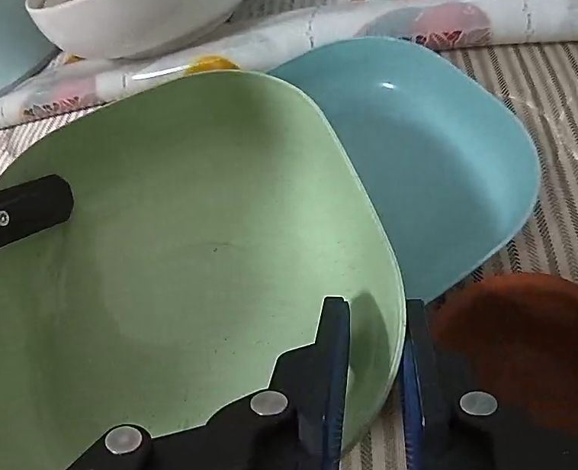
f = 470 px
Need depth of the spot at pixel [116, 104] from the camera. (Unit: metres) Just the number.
0.164
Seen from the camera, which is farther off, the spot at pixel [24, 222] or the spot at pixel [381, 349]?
spot at pixel [24, 222]
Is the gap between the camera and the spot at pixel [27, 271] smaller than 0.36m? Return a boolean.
True
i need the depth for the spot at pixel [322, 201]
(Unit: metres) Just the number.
0.145
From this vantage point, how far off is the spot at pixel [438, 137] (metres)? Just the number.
0.202
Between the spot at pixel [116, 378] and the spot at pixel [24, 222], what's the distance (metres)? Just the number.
0.064
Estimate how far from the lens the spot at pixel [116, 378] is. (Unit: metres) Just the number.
0.159
